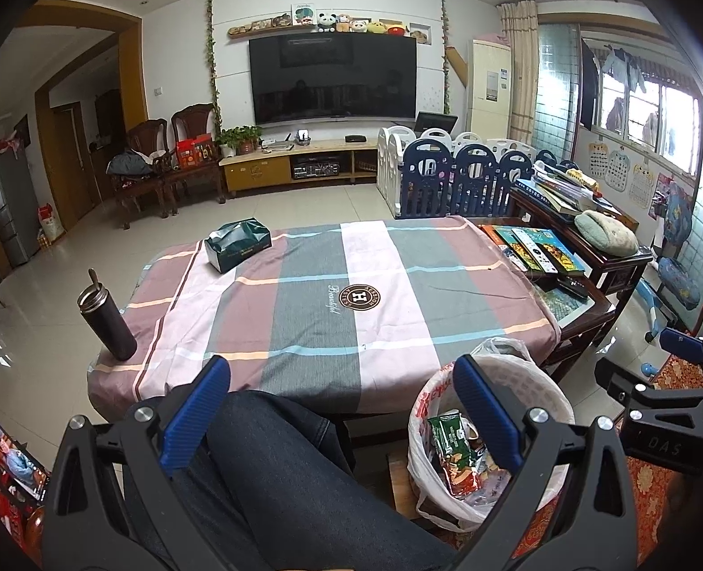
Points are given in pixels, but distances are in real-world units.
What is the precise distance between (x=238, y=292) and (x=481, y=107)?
2908mm

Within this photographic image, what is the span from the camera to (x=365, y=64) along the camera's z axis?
6.797 feet

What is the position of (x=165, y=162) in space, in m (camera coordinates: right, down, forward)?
(-1.778, -1.182, 1.999)

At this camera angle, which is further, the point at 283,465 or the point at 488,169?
the point at 488,169

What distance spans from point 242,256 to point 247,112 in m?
2.430

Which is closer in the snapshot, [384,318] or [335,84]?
[384,318]

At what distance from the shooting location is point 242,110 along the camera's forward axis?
2195 mm

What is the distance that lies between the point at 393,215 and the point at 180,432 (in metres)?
2.037

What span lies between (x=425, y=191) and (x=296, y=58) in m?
1.847

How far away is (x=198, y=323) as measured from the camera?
0.463m

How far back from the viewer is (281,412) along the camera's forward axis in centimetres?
34.0

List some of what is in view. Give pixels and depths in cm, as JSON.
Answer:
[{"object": "dark green tissue box", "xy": [238, 244], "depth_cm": 62.4}, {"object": "pink-and-grey plaid cloth", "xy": [334, 298], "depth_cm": 55.2}, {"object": "dark cylindrical flask", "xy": [106, 320], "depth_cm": 33.9}, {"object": "denim-clad leg", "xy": [285, 467], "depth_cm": 23.4}]

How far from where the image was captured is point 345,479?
0.797ft

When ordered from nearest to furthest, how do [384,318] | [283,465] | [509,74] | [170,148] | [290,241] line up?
1. [283,465]
2. [384,318]
3. [290,241]
4. [509,74]
5. [170,148]

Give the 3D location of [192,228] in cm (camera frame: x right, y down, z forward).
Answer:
(-130.6, -46.5, 195.3)

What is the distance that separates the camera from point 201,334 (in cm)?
45.6

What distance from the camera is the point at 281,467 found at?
0.234m

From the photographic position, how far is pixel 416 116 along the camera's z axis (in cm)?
249.6
